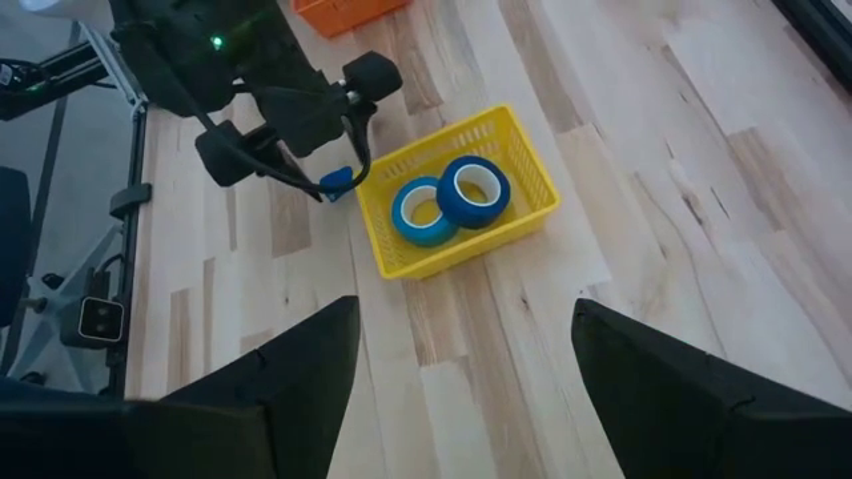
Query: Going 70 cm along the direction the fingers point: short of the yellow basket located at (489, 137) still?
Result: no
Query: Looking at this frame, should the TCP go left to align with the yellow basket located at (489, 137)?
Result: no
